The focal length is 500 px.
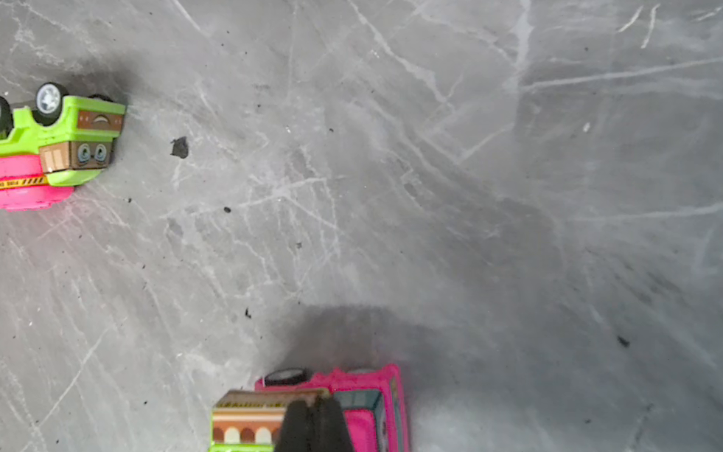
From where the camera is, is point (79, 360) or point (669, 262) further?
point (79, 360)

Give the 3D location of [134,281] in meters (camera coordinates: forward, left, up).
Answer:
(0.175, 0.082, -0.018)

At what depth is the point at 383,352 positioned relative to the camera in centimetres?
16.0

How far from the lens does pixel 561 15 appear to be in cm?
15.2

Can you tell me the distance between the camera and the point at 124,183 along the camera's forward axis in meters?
0.18

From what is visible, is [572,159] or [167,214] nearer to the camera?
[572,159]

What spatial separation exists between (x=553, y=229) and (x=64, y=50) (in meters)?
0.19

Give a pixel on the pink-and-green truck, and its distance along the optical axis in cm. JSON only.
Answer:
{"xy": [374, 432], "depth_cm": 13.3}

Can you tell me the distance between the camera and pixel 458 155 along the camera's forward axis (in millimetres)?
157

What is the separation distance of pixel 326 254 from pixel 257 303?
28 millimetres

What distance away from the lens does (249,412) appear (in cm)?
13.2

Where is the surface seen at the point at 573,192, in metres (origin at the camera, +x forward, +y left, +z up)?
(0.152, -0.061, 0.010)

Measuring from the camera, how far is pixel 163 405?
0.17m

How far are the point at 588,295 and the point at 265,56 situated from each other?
4.85 inches

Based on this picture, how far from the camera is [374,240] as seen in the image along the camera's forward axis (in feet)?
0.53

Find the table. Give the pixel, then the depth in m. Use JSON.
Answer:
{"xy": [618, 173], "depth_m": 0.150}

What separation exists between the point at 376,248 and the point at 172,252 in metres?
0.07

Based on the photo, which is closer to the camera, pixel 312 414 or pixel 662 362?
pixel 312 414

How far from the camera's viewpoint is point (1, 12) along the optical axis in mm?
190
